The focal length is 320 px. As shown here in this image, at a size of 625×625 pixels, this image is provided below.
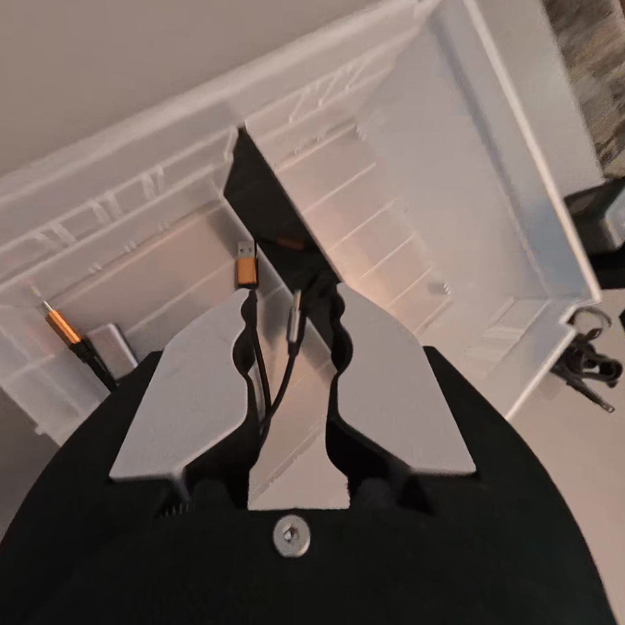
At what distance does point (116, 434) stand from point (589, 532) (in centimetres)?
60.3

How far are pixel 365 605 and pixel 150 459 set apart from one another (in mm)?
46

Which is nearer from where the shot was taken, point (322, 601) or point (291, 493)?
point (322, 601)

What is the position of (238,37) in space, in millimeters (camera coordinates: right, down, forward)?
(-53, -194, 225)

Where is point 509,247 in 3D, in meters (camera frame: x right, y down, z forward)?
(0.142, -0.047, 0.242)

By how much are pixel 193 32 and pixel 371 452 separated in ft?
0.908

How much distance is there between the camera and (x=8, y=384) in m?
0.131

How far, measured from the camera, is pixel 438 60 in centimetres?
19.9

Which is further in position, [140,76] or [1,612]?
[140,76]

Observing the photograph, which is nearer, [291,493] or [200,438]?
[200,438]

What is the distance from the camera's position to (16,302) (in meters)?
0.153

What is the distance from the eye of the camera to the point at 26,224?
4.27 inches

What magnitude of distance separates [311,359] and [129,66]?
8.98 inches

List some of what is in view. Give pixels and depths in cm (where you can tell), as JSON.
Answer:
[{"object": "orange USB plug", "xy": [246, 267], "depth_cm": 21.4}, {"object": "grey USB plug", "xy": [294, 321], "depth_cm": 19.6}, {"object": "clear plastic bin", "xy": [493, 95]}]

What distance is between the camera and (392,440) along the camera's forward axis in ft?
0.228

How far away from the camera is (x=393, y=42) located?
0.185m

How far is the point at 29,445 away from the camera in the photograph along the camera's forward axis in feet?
0.565

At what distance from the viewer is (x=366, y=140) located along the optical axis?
0.884 feet
